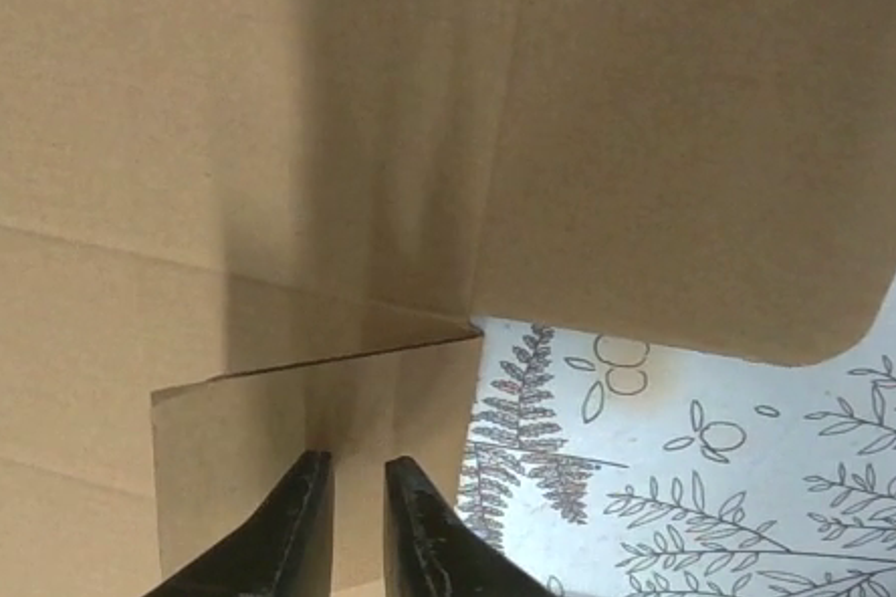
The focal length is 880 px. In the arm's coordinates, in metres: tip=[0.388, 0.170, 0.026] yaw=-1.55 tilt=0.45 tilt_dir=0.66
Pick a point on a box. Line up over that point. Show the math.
Box: pixel (41, 174)
Going straight down, the gripper lands at: (366, 448)
Gap right in the image ≈ -0.066 m
Gap up in the image ≈ 0.041 m
Image right, in the arm's axes = (cos(yaw), sin(yaw)) = (cos(-1.55), sin(-1.55)) = (0.021, -1.000)
Image up, in the arm's axes = (-sin(yaw), cos(yaw)) = (1.000, 0.021)
Move = gap right · image right + gap up · image up = -0.066 · (0.021, -1.000) + 0.041 · (1.000, 0.021) = (0.040, 0.067) m
Goal = tip + move = (0.388, 0.170) + (0.040, 0.067) = (0.428, 0.237) m
Length of the move = √(0.040² + 0.067²) = 0.078 m
Lined up already (within 0.02 m)? 0.078 ≥ 0.02, so no
